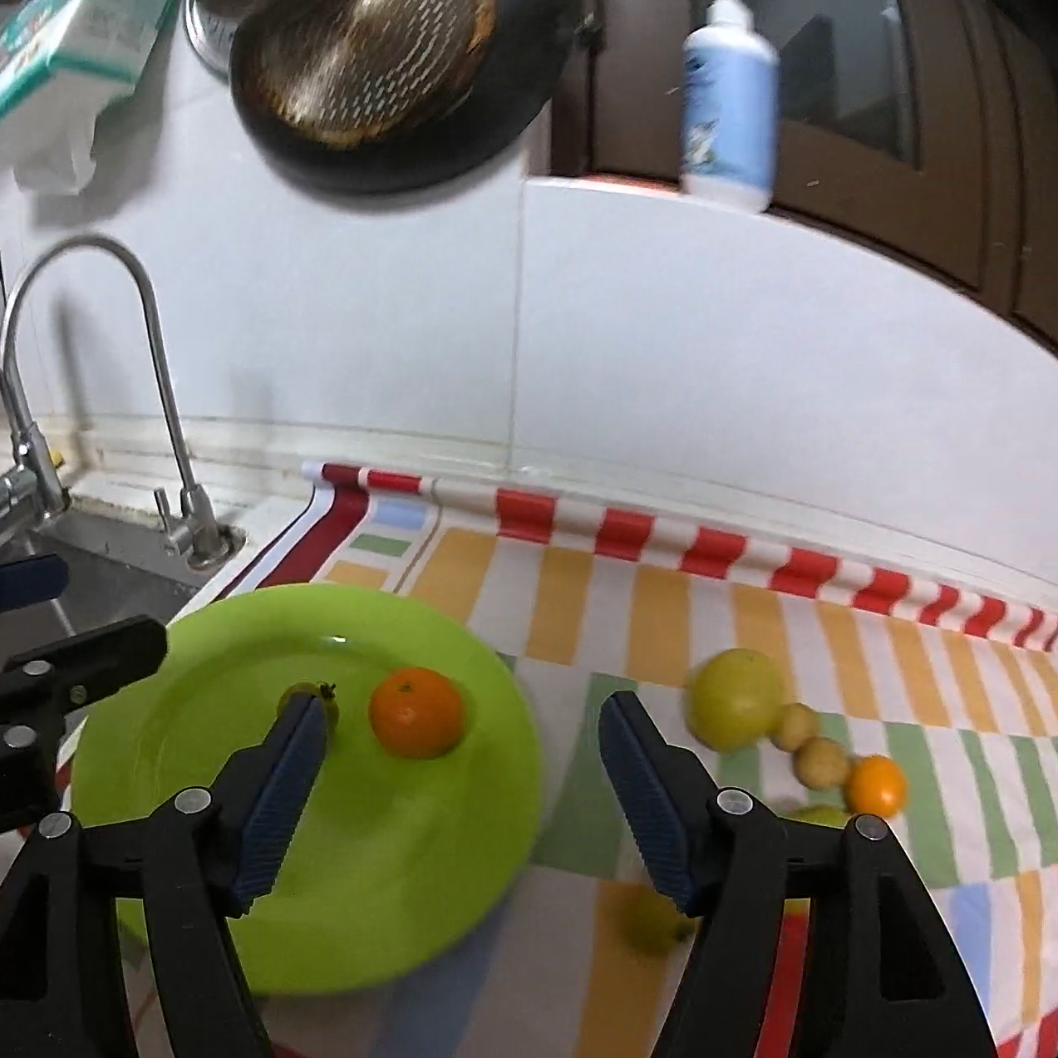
> For an arm entering from the left edge of the camera's view, which of the orange seen at (415, 710) or the yellow-green fruit seen at (735, 695) is first in line?
The orange
> Which side of the frame should the arm head for if it wants to touch the yellow-green fruit seen at (735, 695): right or left?
Right
